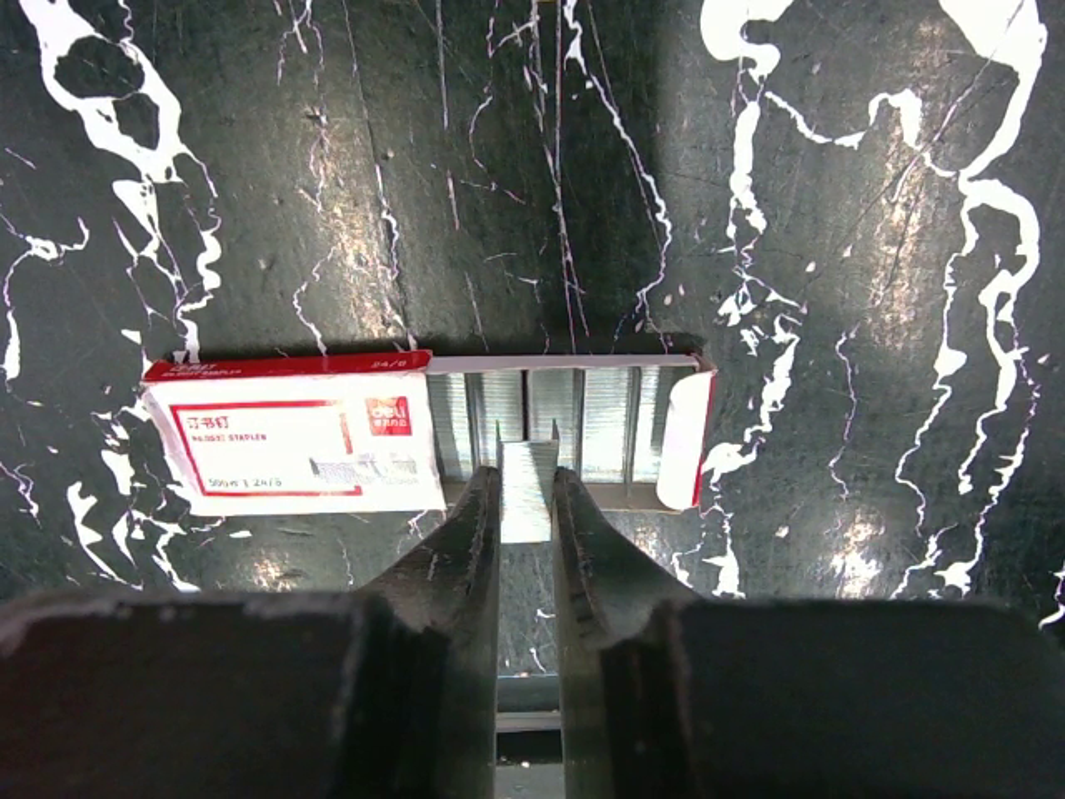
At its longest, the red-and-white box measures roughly 66 mm.
